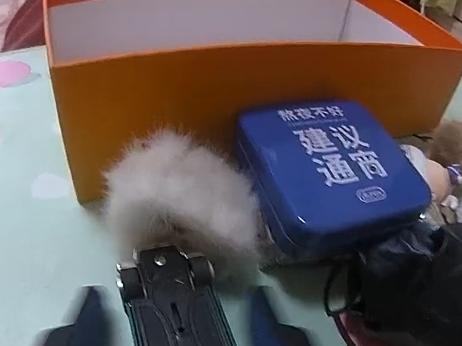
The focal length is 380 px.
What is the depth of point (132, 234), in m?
0.120
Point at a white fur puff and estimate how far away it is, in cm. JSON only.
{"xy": [174, 191], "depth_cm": 11.1}
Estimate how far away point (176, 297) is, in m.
0.109
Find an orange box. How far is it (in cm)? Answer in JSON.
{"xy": [143, 68], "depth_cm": 12.1}
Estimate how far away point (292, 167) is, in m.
0.121
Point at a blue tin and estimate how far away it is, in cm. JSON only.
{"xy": [335, 183], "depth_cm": 11.7}
